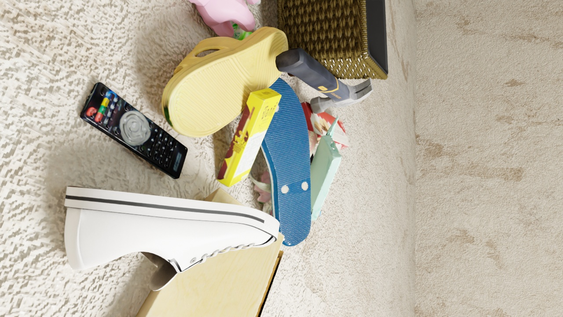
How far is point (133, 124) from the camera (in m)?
0.449
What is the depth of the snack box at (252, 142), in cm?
59.9
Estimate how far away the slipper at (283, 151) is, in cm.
69.7
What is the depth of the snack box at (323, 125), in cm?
96.7
